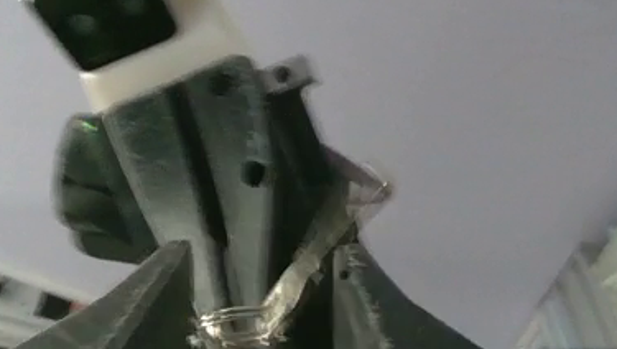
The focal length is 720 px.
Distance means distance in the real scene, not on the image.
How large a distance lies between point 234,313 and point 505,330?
0.677 meters

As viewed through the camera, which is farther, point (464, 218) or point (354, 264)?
point (464, 218)

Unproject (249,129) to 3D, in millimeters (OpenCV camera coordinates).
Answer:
(-19, -14, 221)

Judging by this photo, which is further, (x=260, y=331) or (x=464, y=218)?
(x=464, y=218)

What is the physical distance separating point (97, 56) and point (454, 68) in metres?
0.463

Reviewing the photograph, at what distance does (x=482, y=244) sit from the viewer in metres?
0.752

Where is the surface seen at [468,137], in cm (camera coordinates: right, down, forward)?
(15.3, -3.6, 68.9)

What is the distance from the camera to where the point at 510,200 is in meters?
0.721

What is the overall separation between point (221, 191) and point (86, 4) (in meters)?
0.079

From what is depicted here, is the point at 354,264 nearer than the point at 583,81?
Yes

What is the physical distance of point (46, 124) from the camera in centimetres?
74.0

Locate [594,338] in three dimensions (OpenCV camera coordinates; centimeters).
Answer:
(26.6, 15.2, 67.1)

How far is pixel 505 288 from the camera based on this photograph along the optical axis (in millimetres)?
778

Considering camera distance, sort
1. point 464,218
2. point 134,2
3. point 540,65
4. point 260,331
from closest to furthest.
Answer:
point 260,331
point 134,2
point 540,65
point 464,218

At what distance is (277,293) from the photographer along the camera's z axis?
0.197 m

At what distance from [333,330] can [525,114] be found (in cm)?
50.2

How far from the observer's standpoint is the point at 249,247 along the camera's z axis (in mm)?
201

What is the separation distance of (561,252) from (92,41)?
623 mm

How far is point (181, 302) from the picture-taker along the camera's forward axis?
0.136m

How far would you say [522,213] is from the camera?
72.7cm

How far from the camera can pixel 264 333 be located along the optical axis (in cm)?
18.1

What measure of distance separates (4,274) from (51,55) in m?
0.319

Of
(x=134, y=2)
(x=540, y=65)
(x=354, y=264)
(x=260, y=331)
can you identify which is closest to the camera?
(x=354, y=264)
